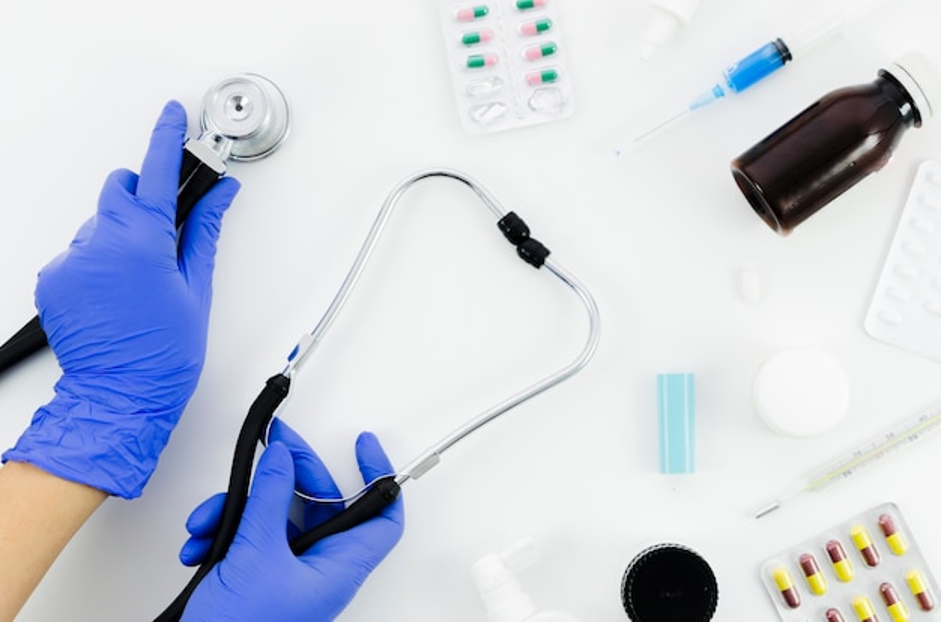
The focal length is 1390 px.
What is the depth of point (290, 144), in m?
0.676
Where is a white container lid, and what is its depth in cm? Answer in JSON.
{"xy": [801, 392], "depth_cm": 64.7}
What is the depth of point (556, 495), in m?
0.662
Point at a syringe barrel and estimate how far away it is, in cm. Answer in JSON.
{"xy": [756, 65], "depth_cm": 65.8}
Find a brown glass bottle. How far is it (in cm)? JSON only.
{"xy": [833, 144], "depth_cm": 63.4}
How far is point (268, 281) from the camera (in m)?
0.673
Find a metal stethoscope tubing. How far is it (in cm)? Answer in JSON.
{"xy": [496, 409], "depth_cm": 64.1}
